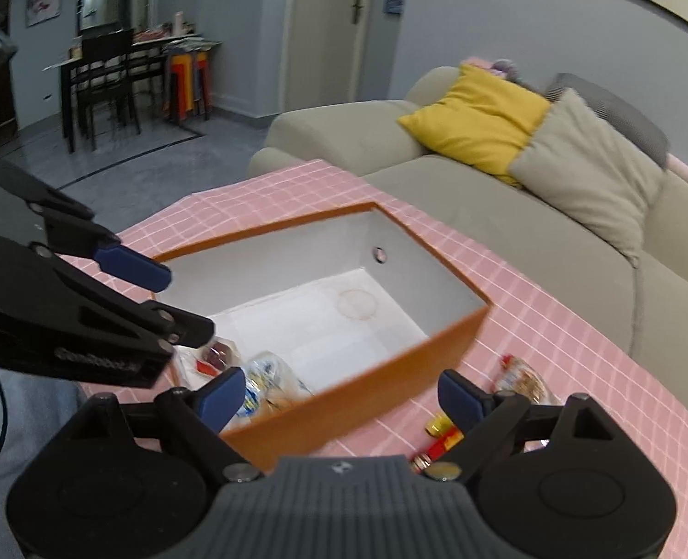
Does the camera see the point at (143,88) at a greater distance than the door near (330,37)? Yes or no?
yes

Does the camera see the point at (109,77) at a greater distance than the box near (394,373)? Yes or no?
yes

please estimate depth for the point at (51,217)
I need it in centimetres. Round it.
around 11 cm

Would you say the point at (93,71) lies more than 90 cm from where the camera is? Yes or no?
yes

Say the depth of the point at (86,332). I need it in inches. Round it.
around 3 in

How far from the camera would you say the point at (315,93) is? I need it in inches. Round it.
around 95 in

